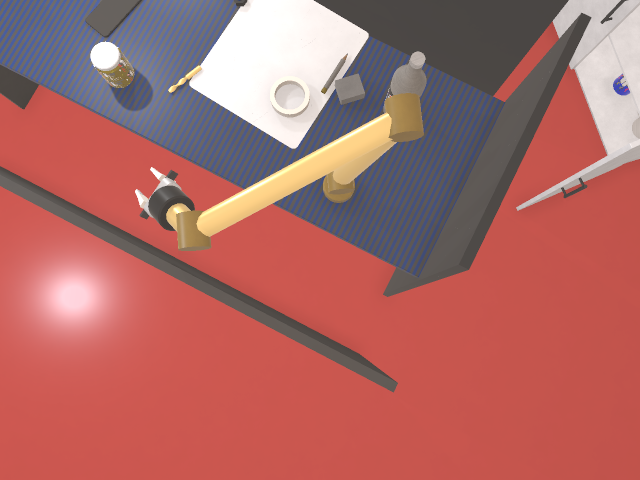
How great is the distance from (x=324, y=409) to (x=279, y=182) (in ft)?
4.457

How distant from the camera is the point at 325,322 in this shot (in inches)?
88.44

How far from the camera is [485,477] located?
7.146ft

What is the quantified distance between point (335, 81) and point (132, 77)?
51.1 cm

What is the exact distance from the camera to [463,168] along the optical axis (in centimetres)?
152.8

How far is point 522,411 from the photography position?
2.209 metres

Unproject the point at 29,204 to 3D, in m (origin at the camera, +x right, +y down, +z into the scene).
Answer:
(-1.091, -0.133, 2.297)

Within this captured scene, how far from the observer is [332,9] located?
2.142 metres

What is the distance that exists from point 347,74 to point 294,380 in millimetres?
1153

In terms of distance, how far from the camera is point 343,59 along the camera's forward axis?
61.02 inches

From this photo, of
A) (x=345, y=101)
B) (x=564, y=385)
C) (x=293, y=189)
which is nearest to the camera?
(x=293, y=189)

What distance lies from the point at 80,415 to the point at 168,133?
47.82 inches

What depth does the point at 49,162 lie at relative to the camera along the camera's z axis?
7.606 ft

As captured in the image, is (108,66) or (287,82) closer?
(108,66)

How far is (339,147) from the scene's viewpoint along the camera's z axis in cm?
102.6

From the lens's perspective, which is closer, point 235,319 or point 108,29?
point 108,29

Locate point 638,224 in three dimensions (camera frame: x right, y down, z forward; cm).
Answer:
(120.0, -5.8, 230.2)
